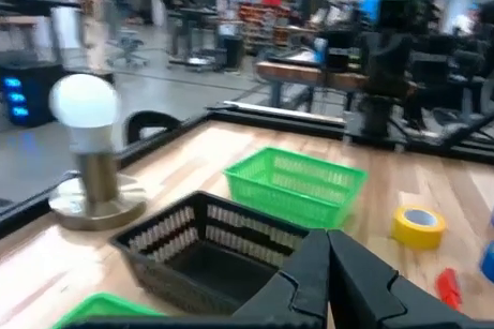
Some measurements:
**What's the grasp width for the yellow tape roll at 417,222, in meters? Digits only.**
0.056

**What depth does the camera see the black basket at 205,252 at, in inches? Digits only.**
14.4

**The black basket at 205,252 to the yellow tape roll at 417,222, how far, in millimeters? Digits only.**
261

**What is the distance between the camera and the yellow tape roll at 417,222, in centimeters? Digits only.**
43.8

